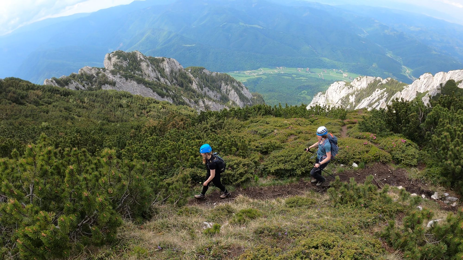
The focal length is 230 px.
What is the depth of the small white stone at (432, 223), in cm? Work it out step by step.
Opposite edges: (426, 227), (440, 218)
Actual span ~ 31.6 cm
Span in pixels = sqrt((440 - 426)**2 + (227 - 218)**2) = 17 px
Depth = focal length * actual span / span in pixels = 230 * 31.6 / 17 = 427.5 cm
